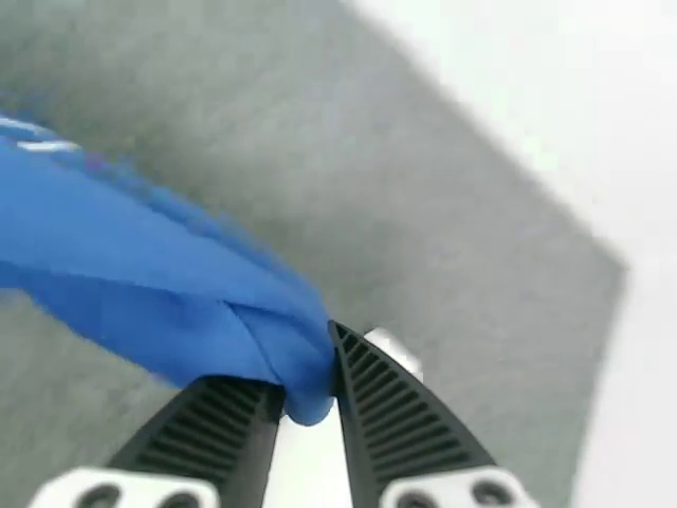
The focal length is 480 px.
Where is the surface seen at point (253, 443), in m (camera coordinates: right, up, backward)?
(-0.019, -0.037, -0.094)

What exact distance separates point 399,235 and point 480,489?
13.95 inches

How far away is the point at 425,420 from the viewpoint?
9.4cm

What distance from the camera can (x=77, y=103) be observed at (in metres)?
0.305

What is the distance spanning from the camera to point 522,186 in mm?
521

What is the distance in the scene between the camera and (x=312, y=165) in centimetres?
38.7

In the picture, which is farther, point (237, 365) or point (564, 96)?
point (564, 96)

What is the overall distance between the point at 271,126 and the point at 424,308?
0.205m

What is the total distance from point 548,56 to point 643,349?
351 millimetres

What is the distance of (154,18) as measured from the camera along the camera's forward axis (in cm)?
33.6

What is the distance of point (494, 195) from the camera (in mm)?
496

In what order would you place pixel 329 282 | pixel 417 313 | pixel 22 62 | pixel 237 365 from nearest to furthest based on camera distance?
pixel 237 365
pixel 22 62
pixel 329 282
pixel 417 313

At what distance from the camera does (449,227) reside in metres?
0.457

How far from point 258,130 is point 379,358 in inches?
11.39

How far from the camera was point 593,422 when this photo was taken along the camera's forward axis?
52.6cm

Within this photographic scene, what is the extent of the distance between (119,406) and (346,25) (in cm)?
35.5

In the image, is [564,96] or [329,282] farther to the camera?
[564,96]

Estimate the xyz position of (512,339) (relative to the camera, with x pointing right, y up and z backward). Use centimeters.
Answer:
(16.5, -8.5, -48.1)

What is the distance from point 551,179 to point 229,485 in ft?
1.766

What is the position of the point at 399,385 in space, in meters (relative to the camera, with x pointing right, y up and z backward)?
(0.011, -0.029, -0.105)

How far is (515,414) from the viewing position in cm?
46.9

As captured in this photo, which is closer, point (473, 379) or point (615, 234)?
point (473, 379)

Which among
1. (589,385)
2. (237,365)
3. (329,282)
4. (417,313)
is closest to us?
(237,365)
